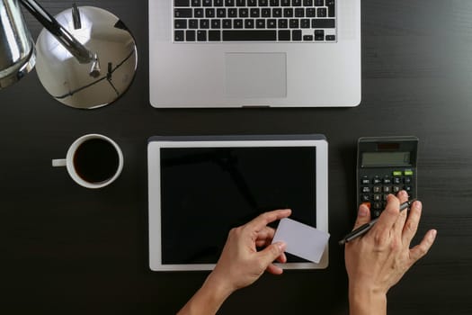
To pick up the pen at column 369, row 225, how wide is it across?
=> About 9 mm.
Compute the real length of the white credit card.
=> 87 mm end to end.
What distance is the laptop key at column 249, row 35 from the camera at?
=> Close to 834 mm.
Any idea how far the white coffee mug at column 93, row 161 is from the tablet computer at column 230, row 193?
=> It's about 233 mm.
